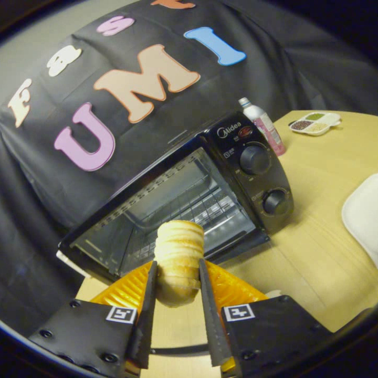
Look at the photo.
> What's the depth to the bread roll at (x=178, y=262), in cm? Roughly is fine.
about 12 cm
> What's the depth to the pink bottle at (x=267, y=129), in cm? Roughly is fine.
about 38 cm
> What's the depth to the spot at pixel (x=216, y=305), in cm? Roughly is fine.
about 7 cm
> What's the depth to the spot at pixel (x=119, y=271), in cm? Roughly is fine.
about 25 cm
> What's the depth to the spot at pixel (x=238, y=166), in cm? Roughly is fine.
about 18 cm
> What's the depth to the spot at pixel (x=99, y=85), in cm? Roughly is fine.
about 51 cm
